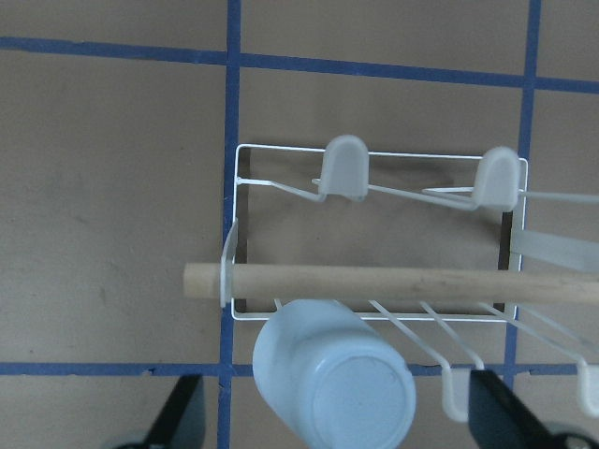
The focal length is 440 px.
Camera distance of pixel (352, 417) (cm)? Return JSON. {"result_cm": 18.6}
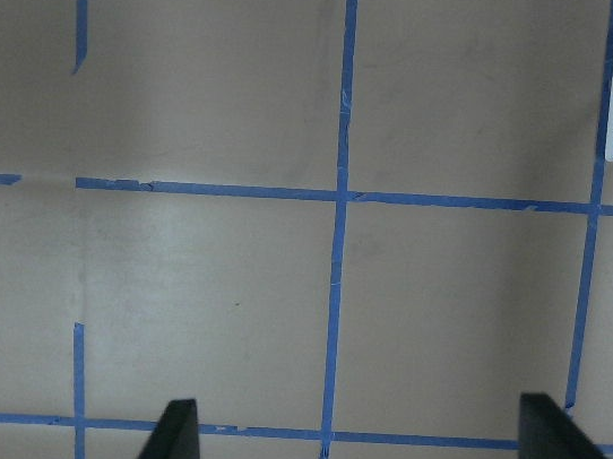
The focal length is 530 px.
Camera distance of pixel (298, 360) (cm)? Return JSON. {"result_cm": 51.8}
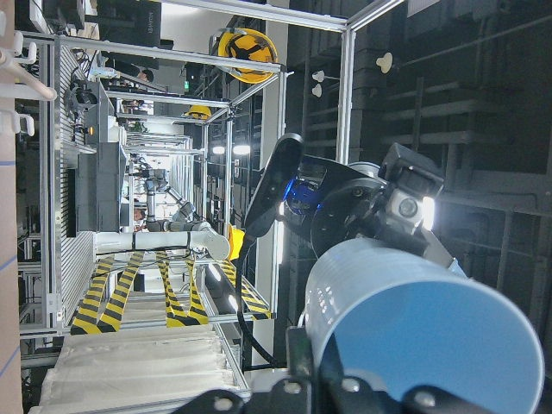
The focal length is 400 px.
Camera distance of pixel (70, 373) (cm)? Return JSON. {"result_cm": 240.7}
